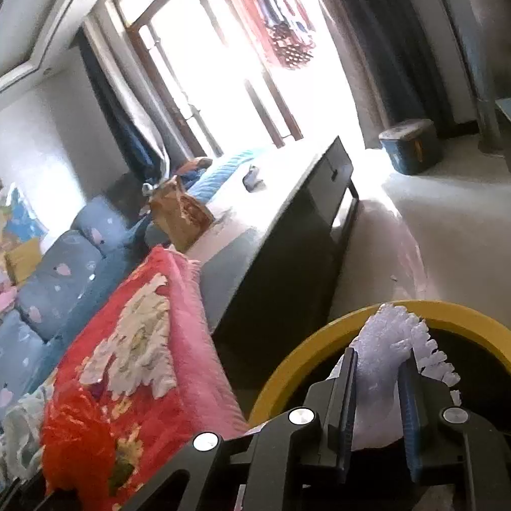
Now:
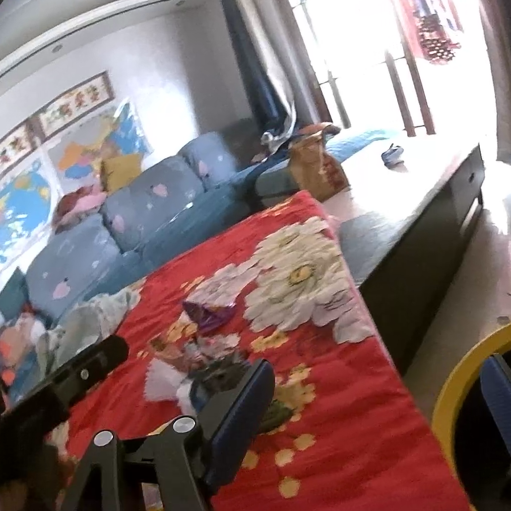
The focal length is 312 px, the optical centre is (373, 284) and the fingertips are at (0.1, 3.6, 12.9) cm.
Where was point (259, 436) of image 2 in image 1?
[118, 490]
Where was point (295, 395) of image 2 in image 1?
[132, 452]
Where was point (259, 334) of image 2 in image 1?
[116, 403]
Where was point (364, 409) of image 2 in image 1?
[166, 457]
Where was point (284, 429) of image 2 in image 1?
[130, 481]
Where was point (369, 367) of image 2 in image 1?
[169, 418]
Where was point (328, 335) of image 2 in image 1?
[150, 393]
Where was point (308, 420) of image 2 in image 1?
[141, 471]
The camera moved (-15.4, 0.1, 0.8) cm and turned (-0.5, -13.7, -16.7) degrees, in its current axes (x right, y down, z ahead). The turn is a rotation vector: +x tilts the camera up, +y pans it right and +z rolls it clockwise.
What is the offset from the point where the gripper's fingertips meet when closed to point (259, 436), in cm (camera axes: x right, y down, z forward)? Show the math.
In image 1: (118, 490)
Lens distortion: too large to triangulate
Depth ≈ 22.8 cm
Right of the camera ≈ -9.6 cm
Down from the camera ≈ 12.8 cm
Offset = (right, down, depth) − fingertips = (-9.6, 12.8, 22.8) − (0.1, 3.6, 12.9) = (-9.7, 9.2, 9.9) cm
Between the fingers? no
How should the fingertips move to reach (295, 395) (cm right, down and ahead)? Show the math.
In image 1: (132, 452)
Lens distortion: too large to triangulate
Depth ≈ 25.6 cm
Right of the camera ≈ -6.9 cm
Down from the camera ≈ 9.7 cm
Offset = (right, down, depth) − fingertips = (-6.9, 9.7, 25.6) − (0.1, 3.6, 12.9) = (-7.0, 6.1, 12.7) cm
Between the fingers? no
